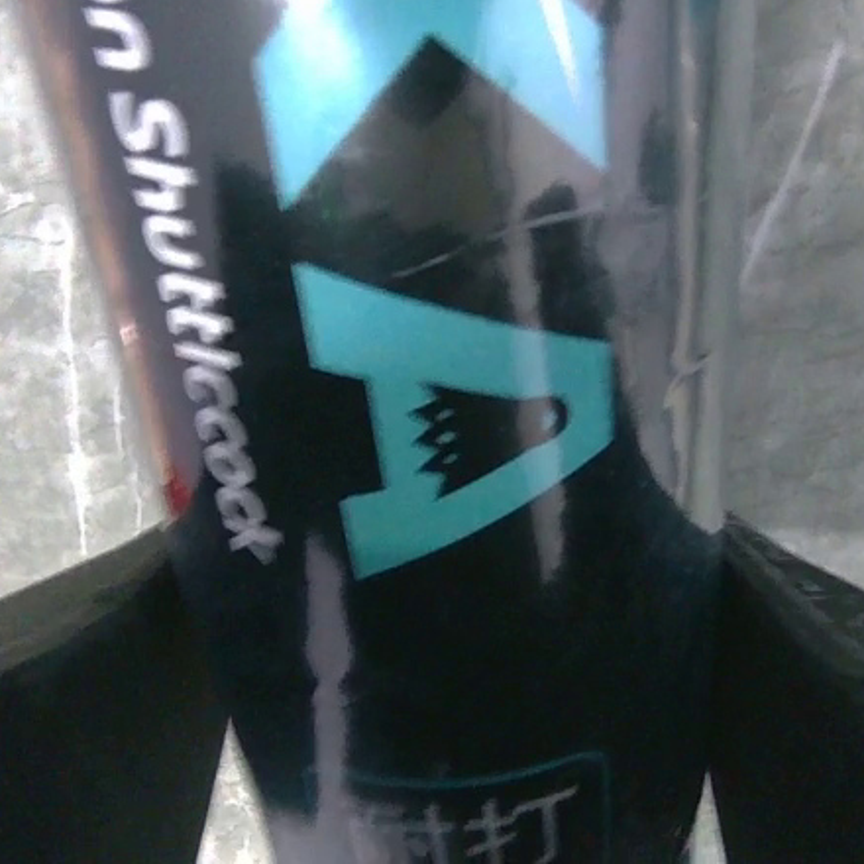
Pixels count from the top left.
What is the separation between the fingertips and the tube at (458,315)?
0.083 m
